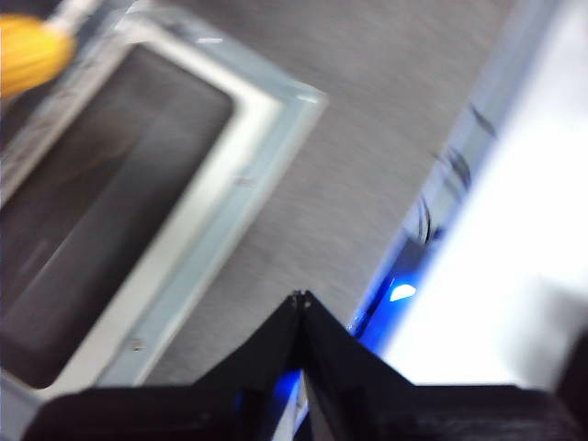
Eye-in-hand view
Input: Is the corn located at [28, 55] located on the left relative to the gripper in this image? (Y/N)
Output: Y
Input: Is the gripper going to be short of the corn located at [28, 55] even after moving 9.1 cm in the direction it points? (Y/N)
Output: Y
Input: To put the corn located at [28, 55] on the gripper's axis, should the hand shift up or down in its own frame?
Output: up
